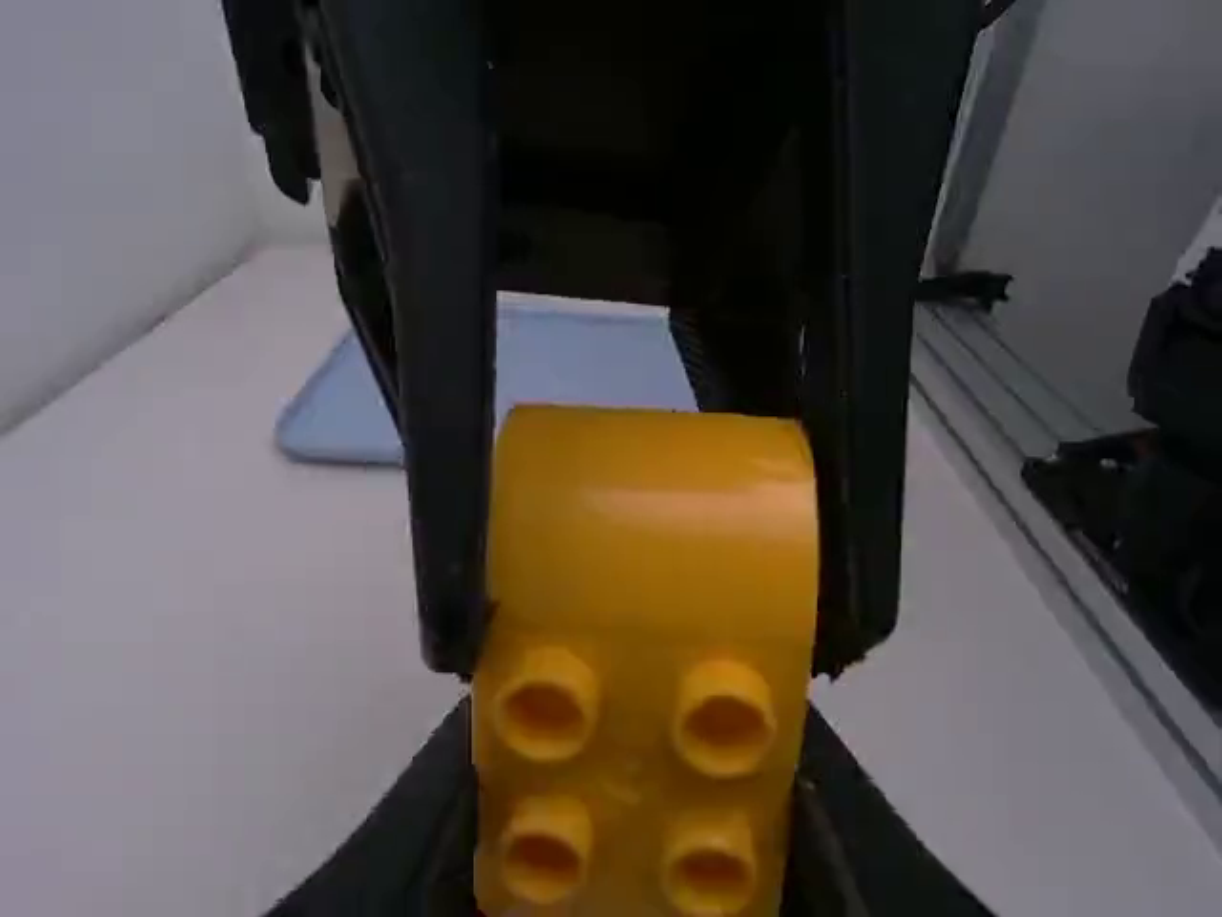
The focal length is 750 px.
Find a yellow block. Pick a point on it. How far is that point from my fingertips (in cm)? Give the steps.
Where the fingertips would meet: at (631, 736), depth ≈ 9.5 cm
Yellow block: at (650, 516), depth ≈ 6.9 cm
Forward = object depth - fingertip depth = 6.9 - 9.5 = -2.6 cm
Right of the fingertips ≈ 0.2 cm
Down from the fingertips ≈ -3.0 cm
Distance = sqrt(forward^2 + right^2 + down^2) = sqrt((-2.6)^2 + 0.2^2 + (-3.0)^2) = 4.0 cm
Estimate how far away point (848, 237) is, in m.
0.073
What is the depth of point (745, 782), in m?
0.071
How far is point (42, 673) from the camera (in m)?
0.340
